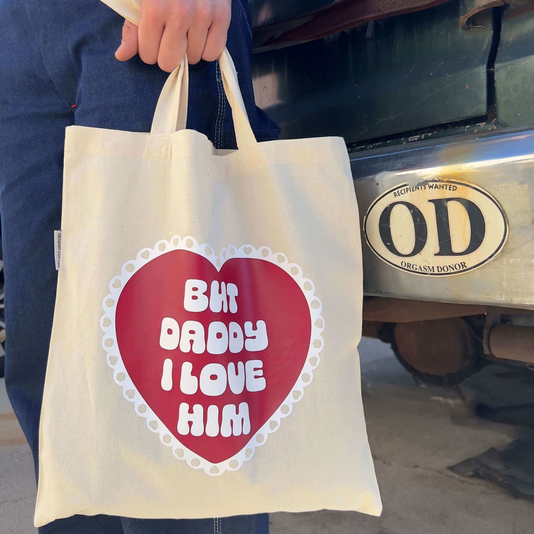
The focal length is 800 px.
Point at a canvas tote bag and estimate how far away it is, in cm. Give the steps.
Location: (205, 326)
Opposite edges: (201, 514), (224, 53)
Size in pixels = sqrt((224 - 201)^2 + (514 - 53)^2) = 462 px
Actual size ≈ 48.5 cm
Distance = focal length * actual size / size in pixels = 800 * 48.5 / 462 = 84.0 cm
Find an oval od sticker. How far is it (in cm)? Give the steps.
Location: (436, 227)
Opposite edges: (363, 227), (507, 227)
Size in pixels = 507 - 363 = 144 px
Actual size ≈ 15.9 cm
Distance = focal length * actual size / size in pixels = 800 * 15.9 / 144 = 88.3 cm
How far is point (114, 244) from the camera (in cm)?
83.9
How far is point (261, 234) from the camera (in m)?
0.879
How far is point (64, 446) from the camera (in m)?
0.824
